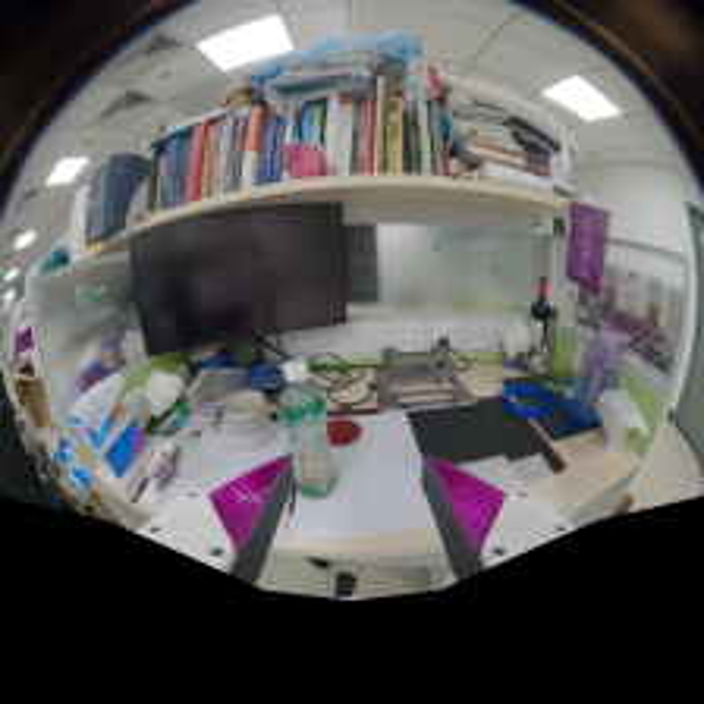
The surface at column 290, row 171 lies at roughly 19.0 inches from the camera.
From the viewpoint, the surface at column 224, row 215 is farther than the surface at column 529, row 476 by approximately 6.9 inches.
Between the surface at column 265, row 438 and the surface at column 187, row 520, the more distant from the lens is the surface at column 265, row 438.
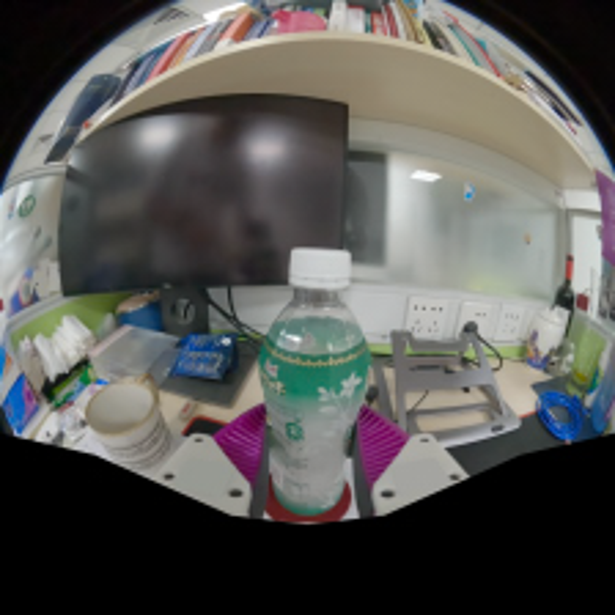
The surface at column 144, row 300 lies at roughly 16.5 inches from the camera.
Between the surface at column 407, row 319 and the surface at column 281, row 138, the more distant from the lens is the surface at column 407, row 319.
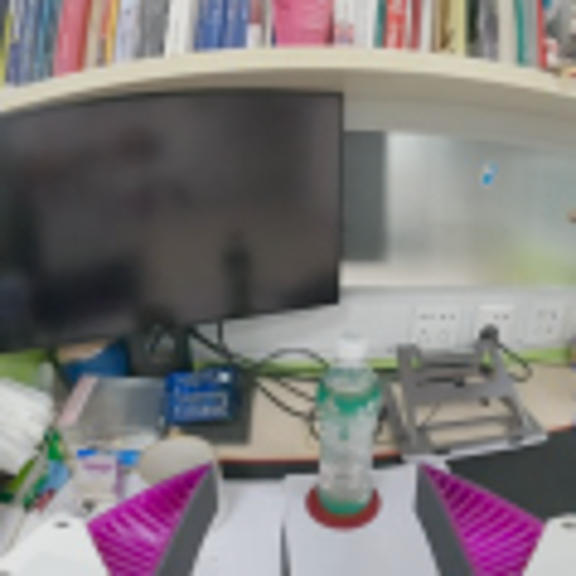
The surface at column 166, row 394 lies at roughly 24.8 inches from the camera.
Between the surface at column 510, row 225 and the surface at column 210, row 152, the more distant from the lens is the surface at column 510, row 225.
